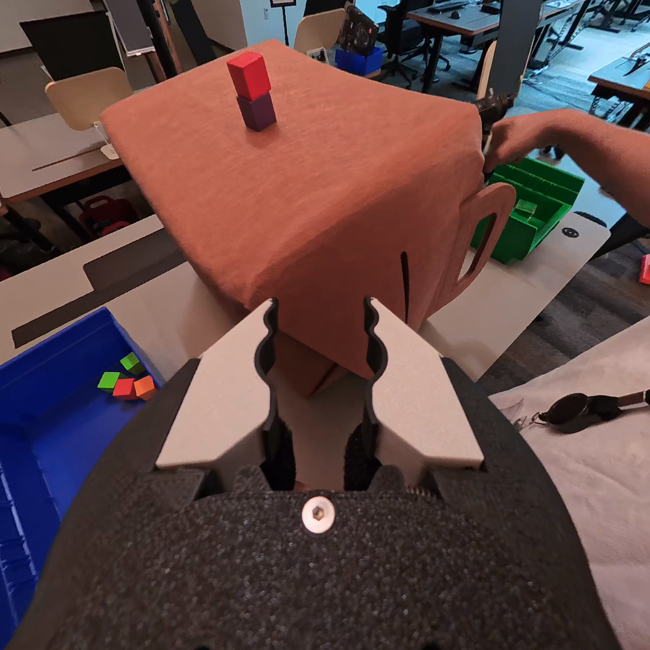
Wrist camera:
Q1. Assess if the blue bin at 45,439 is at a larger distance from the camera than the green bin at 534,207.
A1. no

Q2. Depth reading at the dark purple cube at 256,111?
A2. about 0.266 m

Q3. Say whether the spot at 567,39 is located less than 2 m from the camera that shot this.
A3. no

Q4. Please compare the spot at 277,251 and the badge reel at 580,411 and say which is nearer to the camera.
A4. the spot at 277,251

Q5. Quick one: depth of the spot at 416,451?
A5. about 0.064 m

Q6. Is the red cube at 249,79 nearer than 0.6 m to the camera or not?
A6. yes

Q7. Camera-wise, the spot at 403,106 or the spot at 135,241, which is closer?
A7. the spot at 403,106

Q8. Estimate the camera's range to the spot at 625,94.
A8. about 1.916 m

